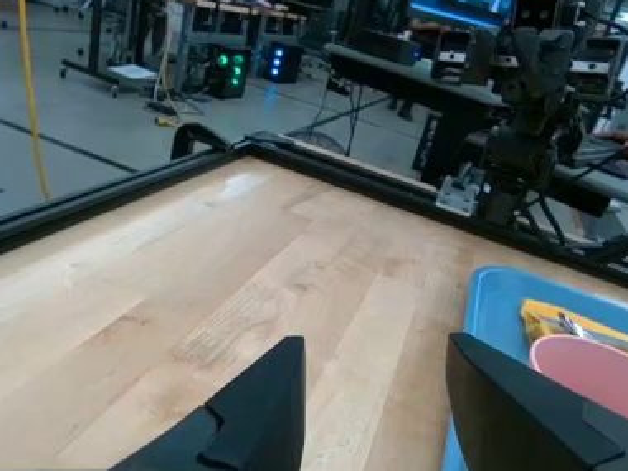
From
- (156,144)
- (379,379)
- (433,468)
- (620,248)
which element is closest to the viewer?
(433,468)

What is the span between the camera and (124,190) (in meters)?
0.542

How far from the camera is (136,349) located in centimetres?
34.6

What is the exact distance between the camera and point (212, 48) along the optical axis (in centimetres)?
400.6

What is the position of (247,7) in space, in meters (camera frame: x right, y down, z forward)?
(-0.477, -1.626, 3.894)

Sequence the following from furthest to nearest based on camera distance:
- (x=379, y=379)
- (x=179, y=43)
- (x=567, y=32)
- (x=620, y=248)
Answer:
(x=179, y=43), (x=620, y=248), (x=567, y=32), (x=379, y=379)

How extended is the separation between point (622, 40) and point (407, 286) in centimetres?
30.6

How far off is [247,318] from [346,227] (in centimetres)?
25.2

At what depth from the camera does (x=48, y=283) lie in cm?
38.5

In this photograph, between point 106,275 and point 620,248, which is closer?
point 106,275

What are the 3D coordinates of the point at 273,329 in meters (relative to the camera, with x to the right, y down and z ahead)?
(-0.031, 0.072, 0.406)

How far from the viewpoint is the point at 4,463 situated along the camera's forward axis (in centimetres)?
24.9

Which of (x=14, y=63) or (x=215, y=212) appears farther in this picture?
(x=14, y=63)

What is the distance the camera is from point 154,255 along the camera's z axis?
18.09 inches

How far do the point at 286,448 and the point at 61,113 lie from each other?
3.679 m

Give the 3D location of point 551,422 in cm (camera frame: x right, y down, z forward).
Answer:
(3.0, 2.4, 6.7)

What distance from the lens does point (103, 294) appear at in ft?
1.276

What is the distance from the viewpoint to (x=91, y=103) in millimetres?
3665

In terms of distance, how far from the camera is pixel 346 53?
1.337m

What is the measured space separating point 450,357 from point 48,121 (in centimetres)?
345.0

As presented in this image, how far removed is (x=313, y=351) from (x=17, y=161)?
2.679m

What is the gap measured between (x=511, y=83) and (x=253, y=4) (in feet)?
12.220
